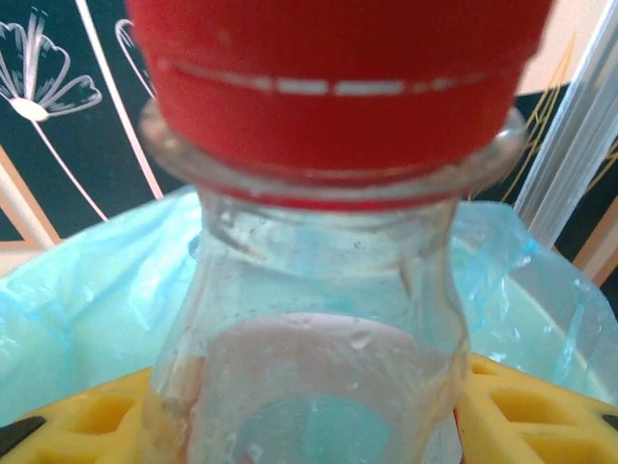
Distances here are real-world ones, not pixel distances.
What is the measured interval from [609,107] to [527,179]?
0.106m

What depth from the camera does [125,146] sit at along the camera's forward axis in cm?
38.4

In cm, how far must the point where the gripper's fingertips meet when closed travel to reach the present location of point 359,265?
6.7

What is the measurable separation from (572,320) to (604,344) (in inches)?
0.50

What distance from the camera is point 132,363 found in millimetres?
227

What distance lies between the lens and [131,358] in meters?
0.226

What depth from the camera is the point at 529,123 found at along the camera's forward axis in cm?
38.9

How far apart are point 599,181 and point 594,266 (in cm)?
8.9

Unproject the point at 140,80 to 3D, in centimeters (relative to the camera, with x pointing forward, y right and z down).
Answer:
(34.1, -15.1, -14.0)

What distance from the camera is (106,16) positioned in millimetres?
305

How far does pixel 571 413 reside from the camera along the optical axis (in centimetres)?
6.6

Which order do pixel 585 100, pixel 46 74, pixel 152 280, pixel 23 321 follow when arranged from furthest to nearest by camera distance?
pixel 585 100 > pixel 46 74 > pixel 152 280 > pixel 23 321

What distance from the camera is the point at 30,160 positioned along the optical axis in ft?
1.279

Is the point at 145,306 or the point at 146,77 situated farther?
the point at 146,77

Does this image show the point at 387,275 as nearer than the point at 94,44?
Yes

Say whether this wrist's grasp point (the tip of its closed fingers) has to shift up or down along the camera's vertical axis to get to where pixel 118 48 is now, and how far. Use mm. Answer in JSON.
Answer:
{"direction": "up", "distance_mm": 194}

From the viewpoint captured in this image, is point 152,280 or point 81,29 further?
point 81,29

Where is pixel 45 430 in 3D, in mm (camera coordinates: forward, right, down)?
(61, -42, 31)

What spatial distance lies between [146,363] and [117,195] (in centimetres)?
25.4

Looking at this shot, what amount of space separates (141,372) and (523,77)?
0.405 metres

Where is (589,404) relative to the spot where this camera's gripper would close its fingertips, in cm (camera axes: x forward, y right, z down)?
(-2.8, 4.6, -0.5)

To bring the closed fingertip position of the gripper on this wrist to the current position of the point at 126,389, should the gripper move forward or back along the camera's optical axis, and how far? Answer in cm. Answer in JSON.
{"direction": "back", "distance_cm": 1.9}

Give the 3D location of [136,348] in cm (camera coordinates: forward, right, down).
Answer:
(22.7, -10.3, 6.7)

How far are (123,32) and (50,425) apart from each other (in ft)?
1.113

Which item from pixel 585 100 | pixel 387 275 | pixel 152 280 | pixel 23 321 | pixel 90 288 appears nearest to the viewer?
pixel 387 275

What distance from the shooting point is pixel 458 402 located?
78 mm

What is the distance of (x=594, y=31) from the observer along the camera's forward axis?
332mm
